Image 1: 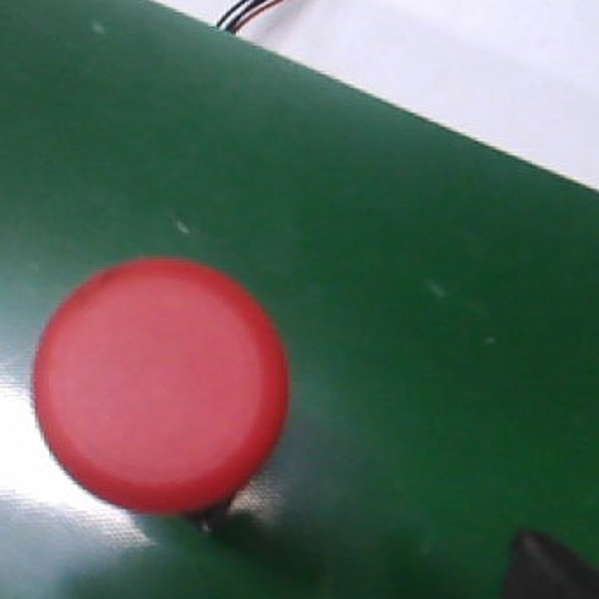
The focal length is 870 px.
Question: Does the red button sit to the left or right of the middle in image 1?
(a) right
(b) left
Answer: b

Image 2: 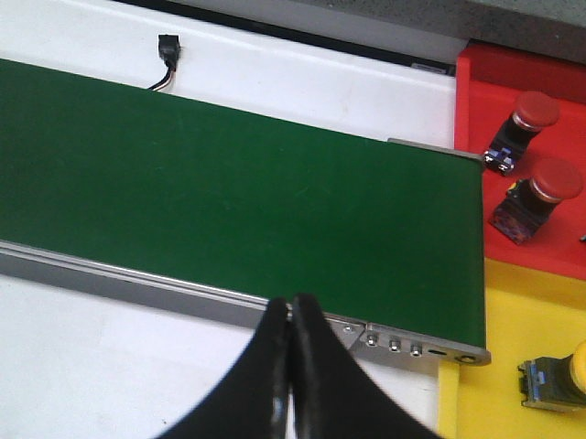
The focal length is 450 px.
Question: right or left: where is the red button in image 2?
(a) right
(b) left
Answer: a

